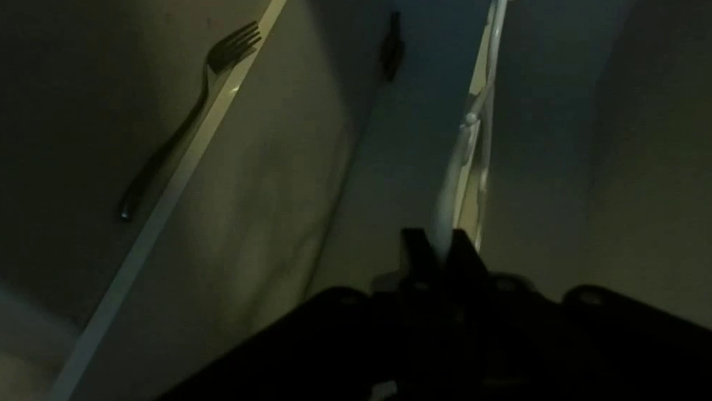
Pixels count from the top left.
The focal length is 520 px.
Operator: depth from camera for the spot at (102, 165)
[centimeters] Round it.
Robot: 29 cm.
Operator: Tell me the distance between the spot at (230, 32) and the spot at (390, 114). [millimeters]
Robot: 544 mm.
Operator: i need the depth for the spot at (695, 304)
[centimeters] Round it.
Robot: 38 cm.
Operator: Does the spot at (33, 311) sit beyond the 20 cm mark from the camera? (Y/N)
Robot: Y.
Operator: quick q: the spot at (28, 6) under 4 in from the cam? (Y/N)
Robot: N.
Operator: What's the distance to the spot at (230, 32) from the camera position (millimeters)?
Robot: 397 mm.
